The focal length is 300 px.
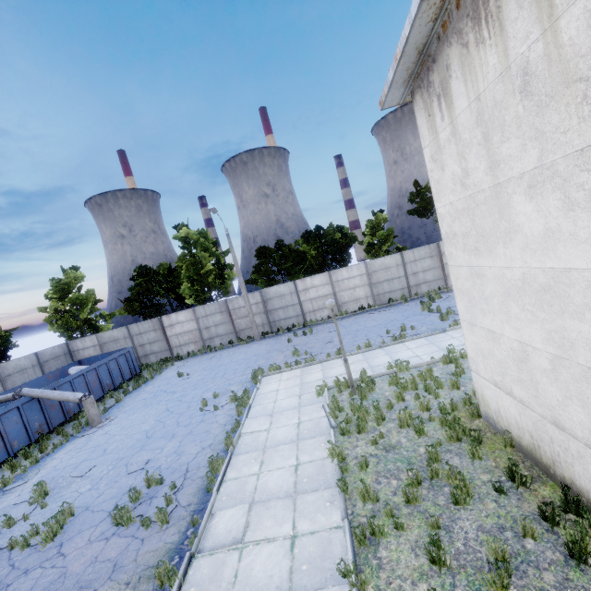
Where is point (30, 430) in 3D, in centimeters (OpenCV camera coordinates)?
(-1223, 626, 1366)

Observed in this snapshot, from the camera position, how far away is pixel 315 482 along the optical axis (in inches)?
267

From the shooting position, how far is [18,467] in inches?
463

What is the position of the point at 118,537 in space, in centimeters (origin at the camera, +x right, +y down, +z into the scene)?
(-403, 552, 673)

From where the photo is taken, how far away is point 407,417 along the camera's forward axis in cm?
776

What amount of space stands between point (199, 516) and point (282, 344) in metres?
13.4

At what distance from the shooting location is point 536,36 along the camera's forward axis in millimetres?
3430

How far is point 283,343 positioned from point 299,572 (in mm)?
15537

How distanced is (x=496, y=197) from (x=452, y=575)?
5.76m

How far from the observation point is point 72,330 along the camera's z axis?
26.5 meters

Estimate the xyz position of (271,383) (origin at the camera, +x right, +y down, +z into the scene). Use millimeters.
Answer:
(-1121, 4041, 13539)

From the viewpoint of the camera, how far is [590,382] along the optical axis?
3.94 metres

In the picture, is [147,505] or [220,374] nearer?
[147,505]

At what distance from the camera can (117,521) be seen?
7086mm

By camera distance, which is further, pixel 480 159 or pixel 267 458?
pixel 267 458

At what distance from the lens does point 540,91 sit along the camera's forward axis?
3.55 m

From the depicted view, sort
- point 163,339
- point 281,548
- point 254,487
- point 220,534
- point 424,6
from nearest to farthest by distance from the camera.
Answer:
point 424,6 → point 281,548 → point 220,534 → point 254,487 → point 163,339

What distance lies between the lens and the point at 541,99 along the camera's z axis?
11.7 ft

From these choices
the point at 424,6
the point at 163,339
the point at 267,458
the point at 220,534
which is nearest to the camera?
the point at 424,6

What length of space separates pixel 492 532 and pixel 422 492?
1.12 meters

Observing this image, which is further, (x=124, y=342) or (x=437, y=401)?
(x=124, y=342)

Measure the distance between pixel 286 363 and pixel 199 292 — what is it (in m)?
12.5

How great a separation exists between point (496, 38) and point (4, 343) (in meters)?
30.9
